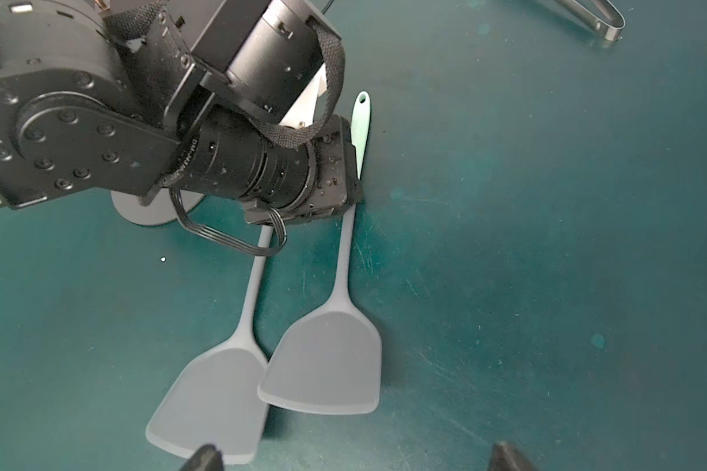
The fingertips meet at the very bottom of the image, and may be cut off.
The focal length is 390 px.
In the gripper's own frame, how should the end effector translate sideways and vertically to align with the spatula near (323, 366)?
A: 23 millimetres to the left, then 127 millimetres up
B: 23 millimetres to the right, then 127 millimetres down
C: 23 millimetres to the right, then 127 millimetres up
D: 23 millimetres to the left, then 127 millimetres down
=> D
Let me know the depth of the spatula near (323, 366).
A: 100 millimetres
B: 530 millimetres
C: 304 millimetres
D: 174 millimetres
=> C
